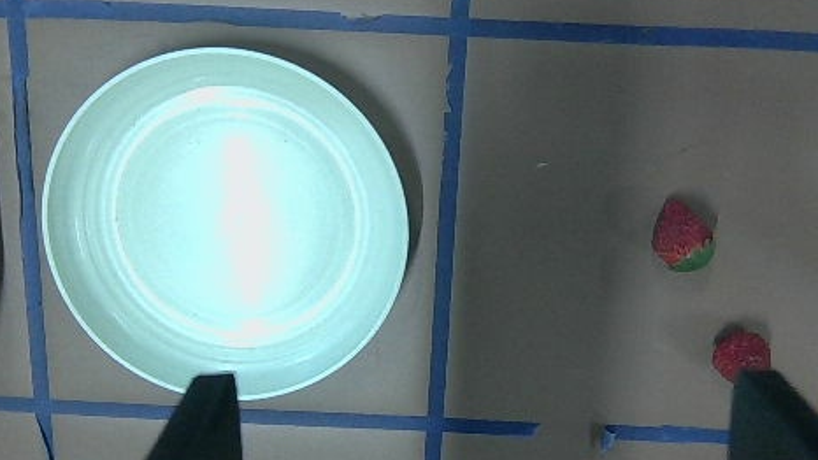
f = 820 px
Operator: Would you mind estimating how wide the strawberry seen at (x=681, y=234) is? [centimetres] Digits only.
Robot: 3.7
Operator: How far does the plate seen at (x=225, y=202) sit from the strawberry seen at (x=681, y=234)? [centimetres] Digits only.
Robot: 25.1
Operator: Please tell me the depth of the strawberry seen at (x=681, y=234) as seen from the camera. [centimetres] Digits only.
Robot: 44.2
